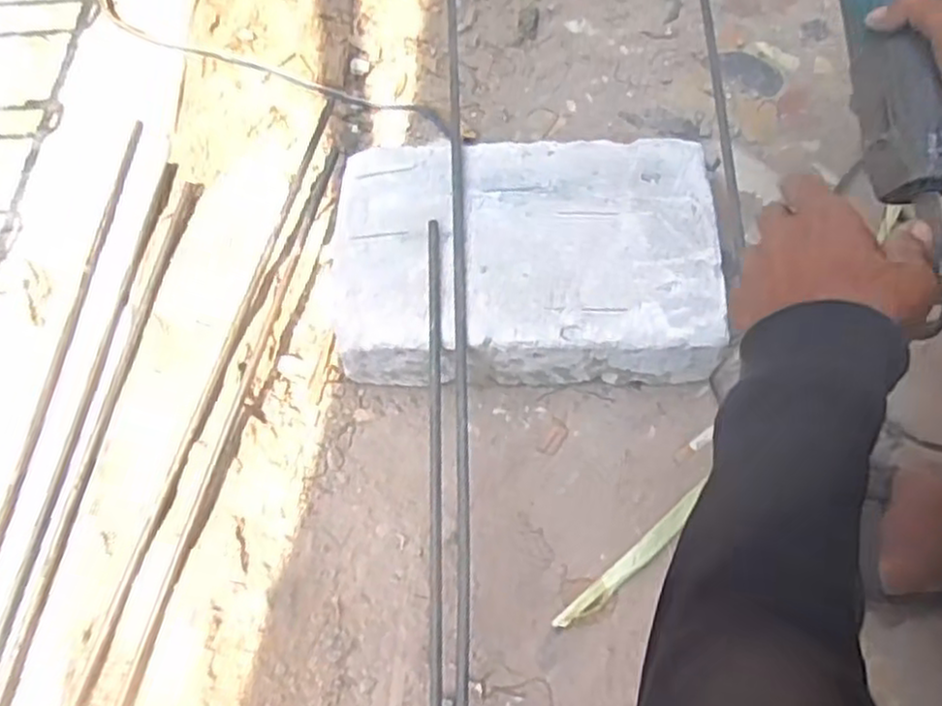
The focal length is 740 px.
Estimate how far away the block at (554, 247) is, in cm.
66.2
